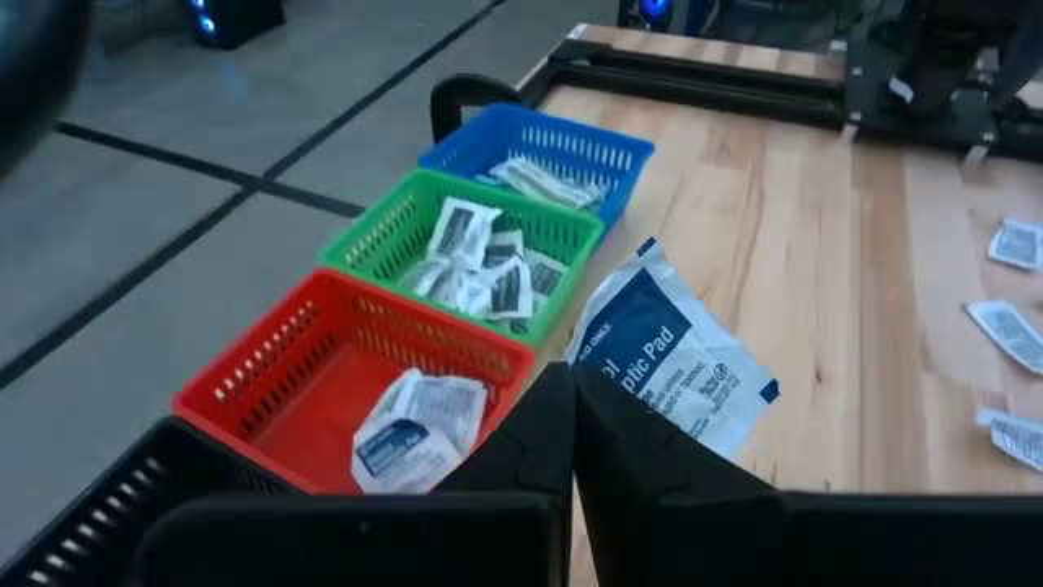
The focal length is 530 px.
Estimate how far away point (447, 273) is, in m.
0.370
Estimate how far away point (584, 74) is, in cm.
59.7
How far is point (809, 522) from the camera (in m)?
0.035
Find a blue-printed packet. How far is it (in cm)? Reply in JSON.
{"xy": [649, 336], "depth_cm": 11.5}
